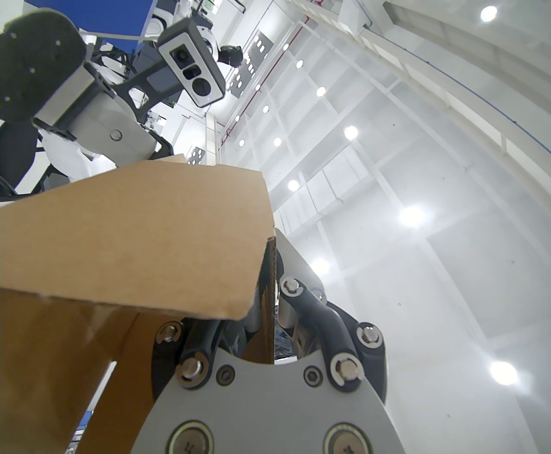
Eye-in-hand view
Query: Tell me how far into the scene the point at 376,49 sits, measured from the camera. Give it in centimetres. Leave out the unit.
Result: 443.4
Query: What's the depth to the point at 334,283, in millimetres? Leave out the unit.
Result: 4296
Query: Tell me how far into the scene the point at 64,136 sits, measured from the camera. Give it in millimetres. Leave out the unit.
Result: 129
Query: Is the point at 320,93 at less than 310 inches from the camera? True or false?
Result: True
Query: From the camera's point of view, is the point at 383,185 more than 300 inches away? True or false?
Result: False
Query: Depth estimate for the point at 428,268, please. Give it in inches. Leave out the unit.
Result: 126.0
